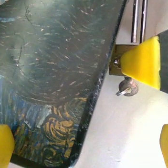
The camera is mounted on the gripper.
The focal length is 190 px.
whats the distance gripper tips -> the box at (24, 46)
(in cm) Return JSON.

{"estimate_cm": 5.5}

After going 10 cm forward, am I still short of the key at (127, 89)? Return JSON.

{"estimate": false}

Is the key at (127, 89) on the gripper's right or left side? Return JSON.

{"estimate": "right"}

